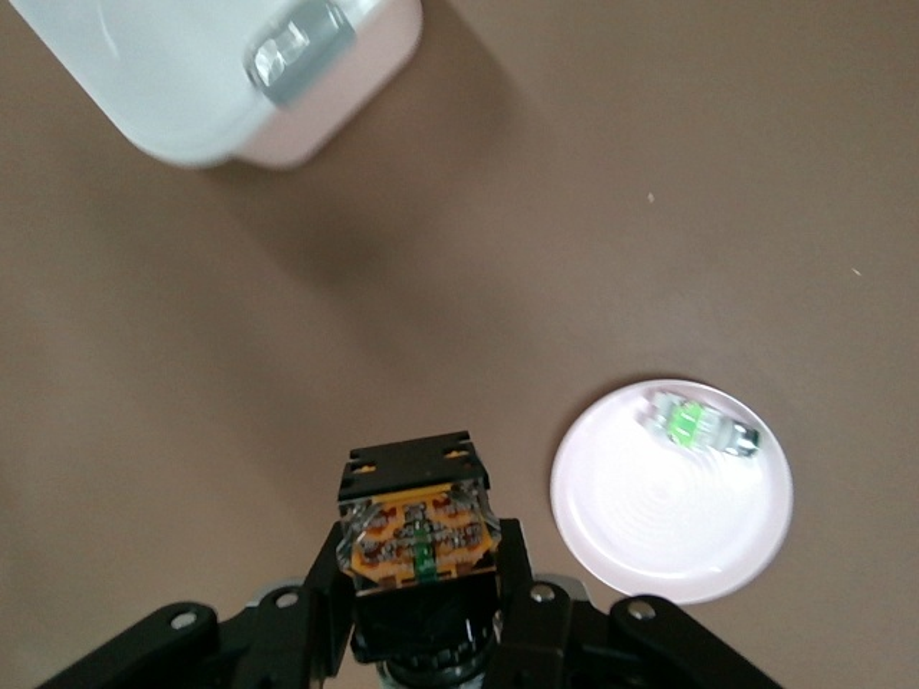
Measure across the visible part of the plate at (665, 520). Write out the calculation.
Actual span ≈ 18.7 cm
Edges: (552, 491), (791, 491)
Apparent span = 791 - 552 = 239 px
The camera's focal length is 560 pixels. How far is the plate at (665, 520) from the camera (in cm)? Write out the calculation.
Distance from the camera = focal length * actual span / apparent span = 560 * 18.7 / 239 = 43.8 cm
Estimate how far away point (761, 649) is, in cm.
46.1
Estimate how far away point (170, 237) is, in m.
0.510
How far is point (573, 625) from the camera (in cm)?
11.1
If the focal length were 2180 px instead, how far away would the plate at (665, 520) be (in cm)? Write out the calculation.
Distance from the camera = focal length * actual span / apparent span = 2180 * 18.7 / 239 = 170.6 cm
